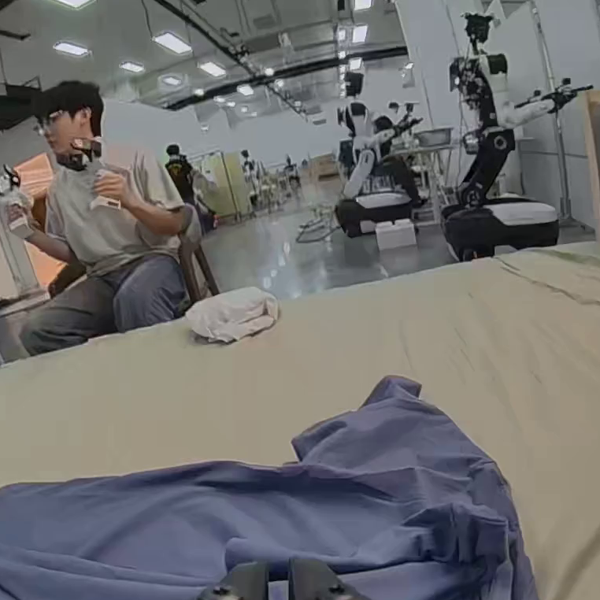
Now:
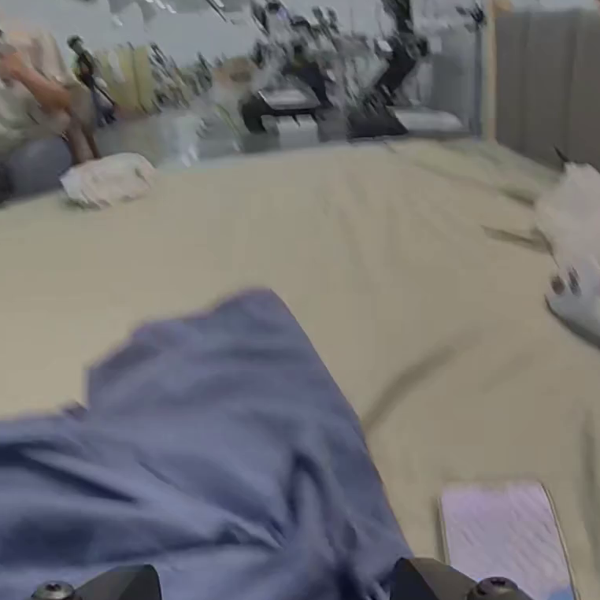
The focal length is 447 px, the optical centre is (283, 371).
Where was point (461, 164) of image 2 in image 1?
[582, 280]
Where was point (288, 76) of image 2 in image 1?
[378, 176]
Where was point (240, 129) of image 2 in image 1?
[337, 232]
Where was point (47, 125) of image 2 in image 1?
[158, 248]
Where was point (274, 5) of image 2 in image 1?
[358, 108]
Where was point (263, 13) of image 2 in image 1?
[348, 117]
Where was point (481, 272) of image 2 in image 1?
out of view
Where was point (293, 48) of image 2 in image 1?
[380, 148]
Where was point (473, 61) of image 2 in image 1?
[557, 144]
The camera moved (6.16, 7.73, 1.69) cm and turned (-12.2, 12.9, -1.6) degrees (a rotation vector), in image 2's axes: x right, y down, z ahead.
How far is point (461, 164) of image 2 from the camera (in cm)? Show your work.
In image 1: (582, 280)
Lens distortion: too large to triangulate
Depth by eye ≈ 76.9 cm
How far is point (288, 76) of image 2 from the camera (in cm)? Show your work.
In image 1: (378, 176)
Lens distortion: too large to triangulate
Depth by eye ≈ 352.3 cm
